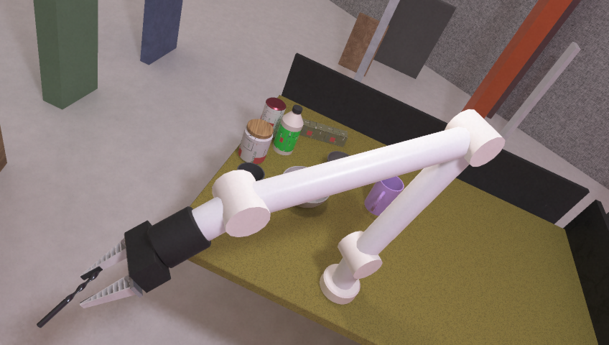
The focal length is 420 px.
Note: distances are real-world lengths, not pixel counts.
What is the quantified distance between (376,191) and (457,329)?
1.368ft

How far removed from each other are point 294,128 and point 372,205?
328mm

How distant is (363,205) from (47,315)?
2.857 ft

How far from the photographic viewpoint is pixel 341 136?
1.430 meters

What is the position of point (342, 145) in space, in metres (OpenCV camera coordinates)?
(0.134, -0.094, 1.454)

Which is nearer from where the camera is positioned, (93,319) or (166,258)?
(166,258)

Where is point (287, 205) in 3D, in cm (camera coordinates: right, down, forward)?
(-2.7, 5.3, 66.1)

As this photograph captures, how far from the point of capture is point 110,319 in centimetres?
140.3

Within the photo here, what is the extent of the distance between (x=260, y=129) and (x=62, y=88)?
130.0cm

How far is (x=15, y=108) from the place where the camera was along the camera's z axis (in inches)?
76.32

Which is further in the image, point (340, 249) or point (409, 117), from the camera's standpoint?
point (409, 117)

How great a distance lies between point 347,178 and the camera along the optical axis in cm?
67.4

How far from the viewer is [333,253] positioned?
1.094 metres

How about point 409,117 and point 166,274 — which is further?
point 409,117

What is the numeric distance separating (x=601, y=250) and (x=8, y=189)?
2.127 meters

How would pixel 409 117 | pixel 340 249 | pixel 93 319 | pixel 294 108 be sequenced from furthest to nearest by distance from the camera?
pixel 409 117 > pixel 93 319 > pixel 294 108 > pixel 340 249

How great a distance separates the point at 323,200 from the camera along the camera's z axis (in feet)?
3.860

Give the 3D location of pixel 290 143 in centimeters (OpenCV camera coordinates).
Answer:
(-4.3, -9.0, 129.2)

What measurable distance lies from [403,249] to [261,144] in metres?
0.505

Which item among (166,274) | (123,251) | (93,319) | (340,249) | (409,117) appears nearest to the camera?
(166,274)

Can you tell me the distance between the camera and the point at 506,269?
1273 millimetres

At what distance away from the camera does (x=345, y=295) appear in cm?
96.8

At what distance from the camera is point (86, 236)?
159.1cm
